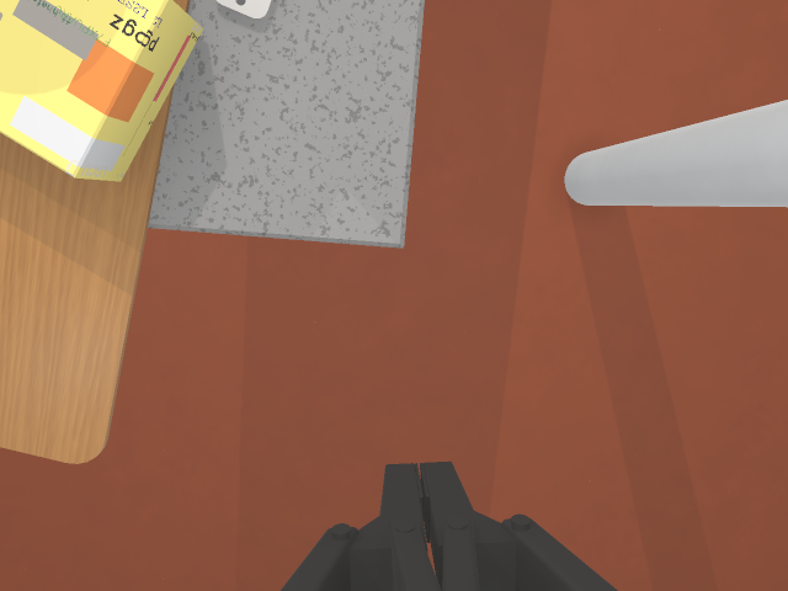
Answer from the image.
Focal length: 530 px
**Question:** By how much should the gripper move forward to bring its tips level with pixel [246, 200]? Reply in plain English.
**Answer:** 2.8 inches from the fingertips.

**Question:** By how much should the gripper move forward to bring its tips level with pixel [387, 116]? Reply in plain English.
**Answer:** 2.8 inches from the fingertips.

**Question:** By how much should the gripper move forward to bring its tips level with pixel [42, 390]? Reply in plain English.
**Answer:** 2.9 inches from the fingertips.

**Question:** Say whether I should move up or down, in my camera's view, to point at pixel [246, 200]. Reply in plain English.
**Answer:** Up from the camera's view.

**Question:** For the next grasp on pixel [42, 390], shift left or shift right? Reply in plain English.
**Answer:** It's left for pixel [42, 390].

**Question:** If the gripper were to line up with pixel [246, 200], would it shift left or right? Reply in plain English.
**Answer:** Left, as far as I can tell.

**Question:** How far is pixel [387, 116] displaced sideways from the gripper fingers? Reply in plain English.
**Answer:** Estimate: 0.3 inches left.

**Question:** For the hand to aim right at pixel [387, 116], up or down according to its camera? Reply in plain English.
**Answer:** The answer is up.

